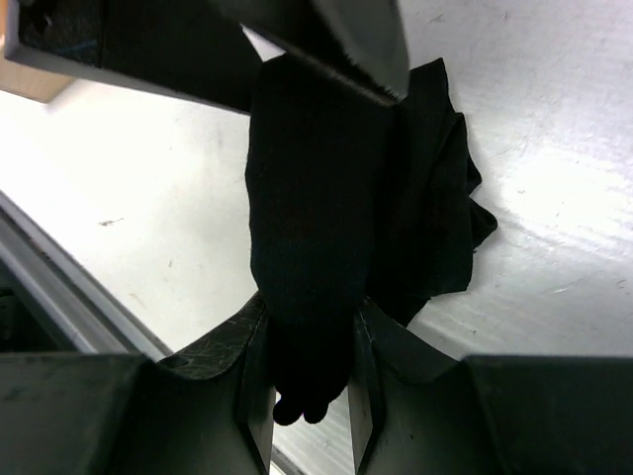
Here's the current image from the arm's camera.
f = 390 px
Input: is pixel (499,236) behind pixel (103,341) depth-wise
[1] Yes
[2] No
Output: 2
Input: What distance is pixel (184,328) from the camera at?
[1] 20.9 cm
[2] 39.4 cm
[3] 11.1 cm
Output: 1
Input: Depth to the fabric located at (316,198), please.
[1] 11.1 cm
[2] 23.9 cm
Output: 1
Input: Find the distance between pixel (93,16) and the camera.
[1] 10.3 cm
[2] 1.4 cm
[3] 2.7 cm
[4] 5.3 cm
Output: 1
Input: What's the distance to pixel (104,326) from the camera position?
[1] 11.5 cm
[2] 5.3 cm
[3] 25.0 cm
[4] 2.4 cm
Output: 3
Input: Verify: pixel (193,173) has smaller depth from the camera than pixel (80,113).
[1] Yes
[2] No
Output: 1
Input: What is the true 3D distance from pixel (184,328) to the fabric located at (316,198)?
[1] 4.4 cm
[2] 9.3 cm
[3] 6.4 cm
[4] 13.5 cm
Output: 4
